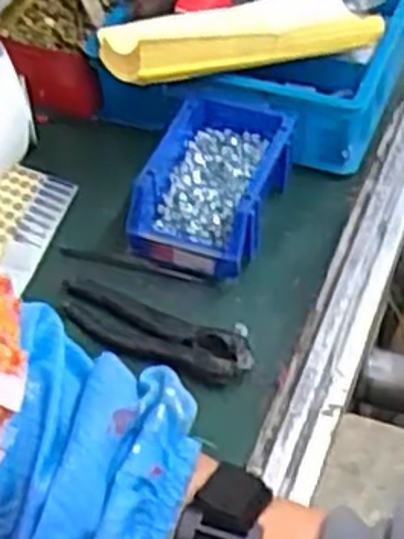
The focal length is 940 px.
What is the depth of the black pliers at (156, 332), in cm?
73.8
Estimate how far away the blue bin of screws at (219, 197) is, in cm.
81.1
